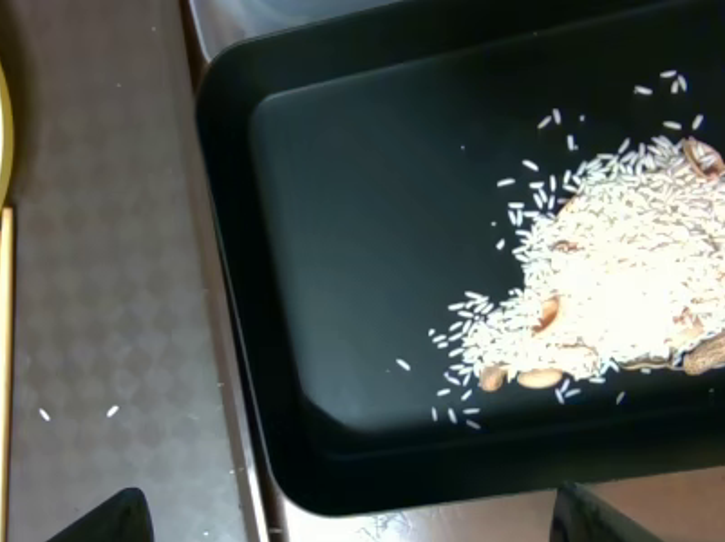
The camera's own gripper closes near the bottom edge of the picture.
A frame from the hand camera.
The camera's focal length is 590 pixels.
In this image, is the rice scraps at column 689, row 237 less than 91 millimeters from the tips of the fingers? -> no
